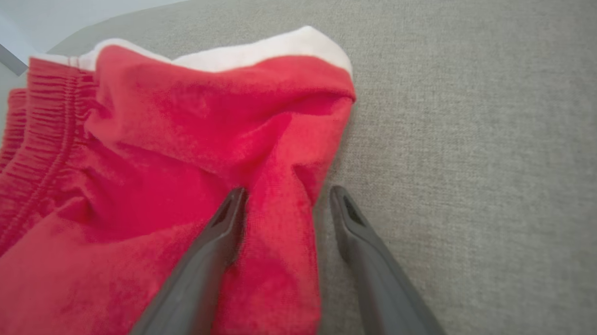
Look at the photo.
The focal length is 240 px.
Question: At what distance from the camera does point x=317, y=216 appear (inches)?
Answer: Around 4.0 inches.

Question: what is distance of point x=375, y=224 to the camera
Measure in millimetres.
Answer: Its depth is about 96 millimetres.

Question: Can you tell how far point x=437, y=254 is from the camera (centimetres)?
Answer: It's 8.4 centimetres away.

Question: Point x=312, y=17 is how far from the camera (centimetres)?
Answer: Estimated at 20.3 centimetres.

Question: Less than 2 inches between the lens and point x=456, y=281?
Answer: No

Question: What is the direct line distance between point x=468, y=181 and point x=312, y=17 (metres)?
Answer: Estimated: 0.177 metres.

